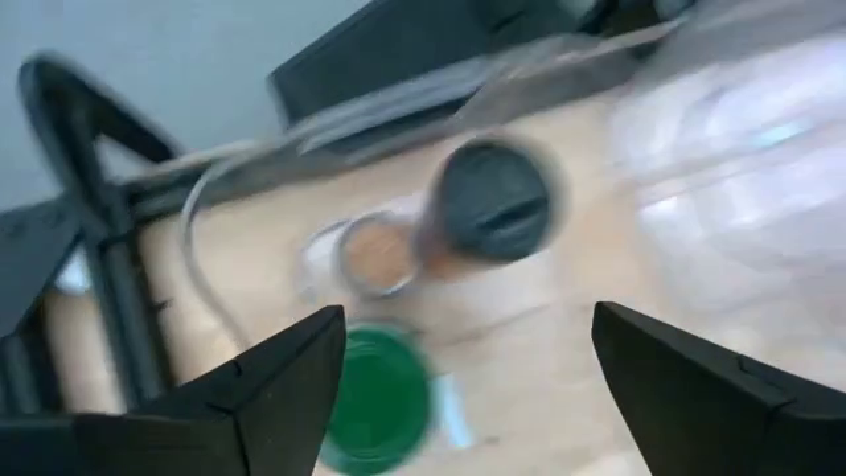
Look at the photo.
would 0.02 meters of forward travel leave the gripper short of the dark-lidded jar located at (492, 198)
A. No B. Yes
B

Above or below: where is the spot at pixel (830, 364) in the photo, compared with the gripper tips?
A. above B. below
B

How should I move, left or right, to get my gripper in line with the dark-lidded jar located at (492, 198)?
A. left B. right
B

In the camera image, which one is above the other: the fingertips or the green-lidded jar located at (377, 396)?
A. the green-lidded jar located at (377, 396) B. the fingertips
B

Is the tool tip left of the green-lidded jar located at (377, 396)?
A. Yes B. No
B

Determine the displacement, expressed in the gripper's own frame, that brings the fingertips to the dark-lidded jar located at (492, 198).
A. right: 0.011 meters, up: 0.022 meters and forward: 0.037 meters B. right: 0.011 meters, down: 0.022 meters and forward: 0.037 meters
A

